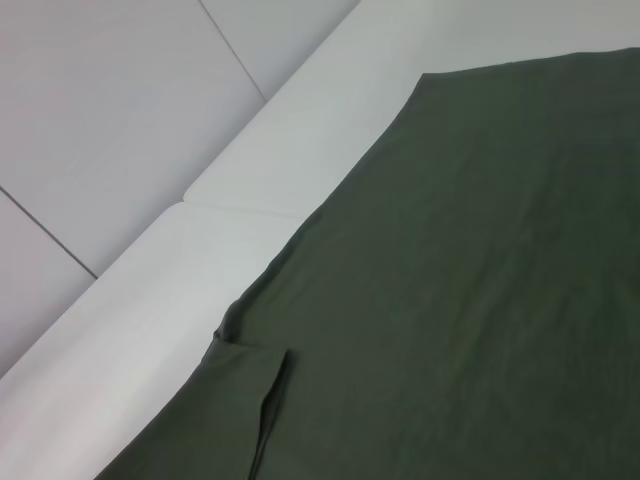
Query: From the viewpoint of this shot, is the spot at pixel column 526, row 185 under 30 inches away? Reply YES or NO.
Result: YES.
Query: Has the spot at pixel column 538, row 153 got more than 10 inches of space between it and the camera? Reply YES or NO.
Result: YES.
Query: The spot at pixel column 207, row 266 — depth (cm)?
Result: 70.3 centimetres.
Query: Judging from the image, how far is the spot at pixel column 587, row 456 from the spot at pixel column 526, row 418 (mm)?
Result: 41 millimetres.
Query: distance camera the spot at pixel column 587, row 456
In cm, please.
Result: 33.1 centimetres.
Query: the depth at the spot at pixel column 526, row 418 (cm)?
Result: 36.5 centimetres.
